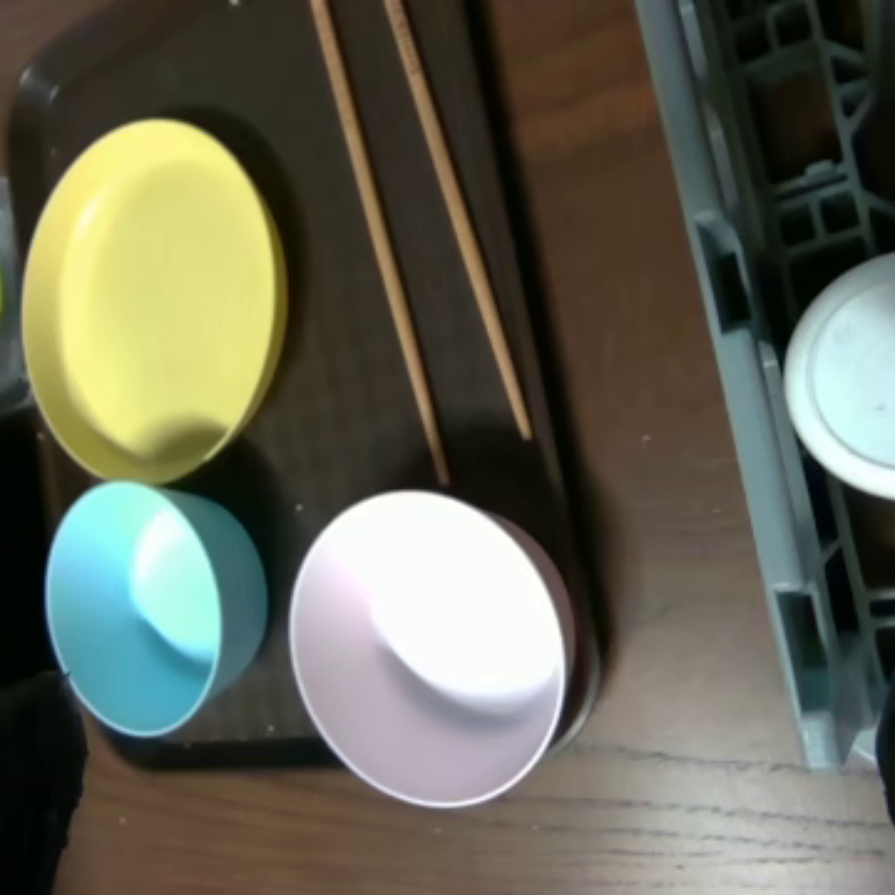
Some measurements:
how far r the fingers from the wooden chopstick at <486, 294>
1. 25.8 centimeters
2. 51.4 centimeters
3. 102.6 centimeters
1. 25.8 centimeters
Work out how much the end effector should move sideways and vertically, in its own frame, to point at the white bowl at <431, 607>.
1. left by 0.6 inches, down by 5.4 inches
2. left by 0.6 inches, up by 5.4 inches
1. left by 0.6 inches, down by 5.4 inches
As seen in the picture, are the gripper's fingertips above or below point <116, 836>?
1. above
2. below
1. above
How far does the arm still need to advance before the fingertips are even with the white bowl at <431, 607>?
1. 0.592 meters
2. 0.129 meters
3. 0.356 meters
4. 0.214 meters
4. 0.214 meters
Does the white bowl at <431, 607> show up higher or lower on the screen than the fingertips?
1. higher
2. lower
1. higher
